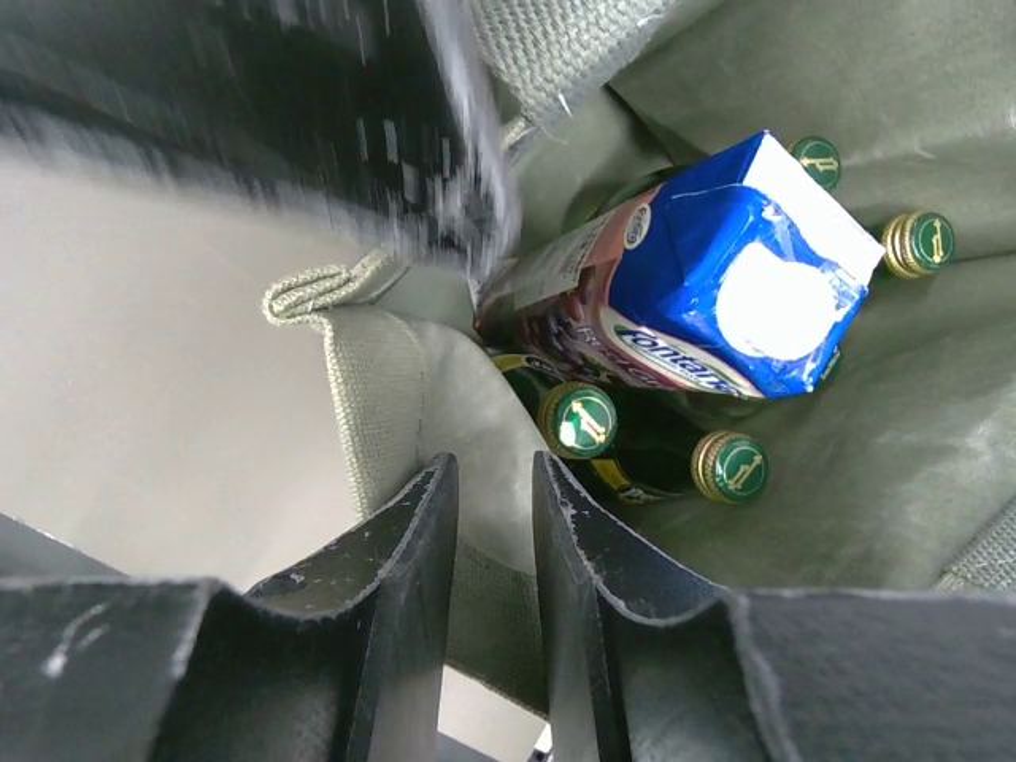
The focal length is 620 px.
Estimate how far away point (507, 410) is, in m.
0.168
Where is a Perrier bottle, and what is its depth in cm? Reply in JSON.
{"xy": [661, 459], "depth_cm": 29.1}
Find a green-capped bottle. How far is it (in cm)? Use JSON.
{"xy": [918, 238], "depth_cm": 26.5}
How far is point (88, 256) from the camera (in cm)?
34.1
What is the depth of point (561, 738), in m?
0.099
